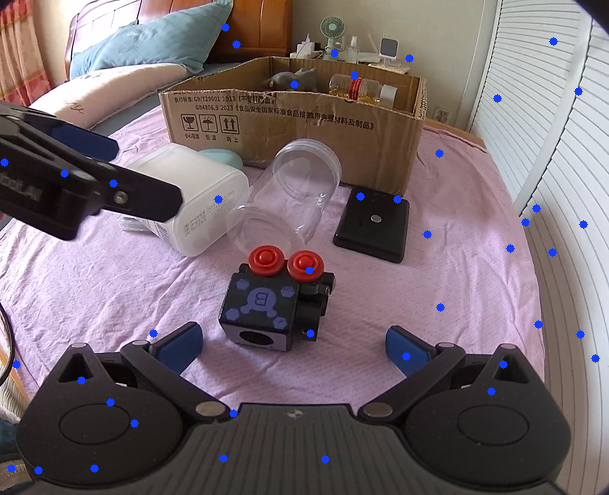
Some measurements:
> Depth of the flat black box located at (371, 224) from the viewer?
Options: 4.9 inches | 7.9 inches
7.9 inches
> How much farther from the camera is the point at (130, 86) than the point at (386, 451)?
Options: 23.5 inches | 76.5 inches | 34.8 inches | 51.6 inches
23.5 inches
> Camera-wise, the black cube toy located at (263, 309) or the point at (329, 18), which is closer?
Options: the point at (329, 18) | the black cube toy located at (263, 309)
the black cube toy located at (263, 309)
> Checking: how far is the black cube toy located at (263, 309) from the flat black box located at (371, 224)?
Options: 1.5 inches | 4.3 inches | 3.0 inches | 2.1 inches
4.3 inches
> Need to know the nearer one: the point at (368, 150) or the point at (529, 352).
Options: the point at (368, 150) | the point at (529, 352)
the point at (529, 352)
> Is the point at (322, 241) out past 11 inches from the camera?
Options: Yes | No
No
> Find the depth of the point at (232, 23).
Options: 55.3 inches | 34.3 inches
34.3 inches
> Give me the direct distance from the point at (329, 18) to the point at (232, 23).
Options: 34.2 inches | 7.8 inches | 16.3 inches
16.3 inches
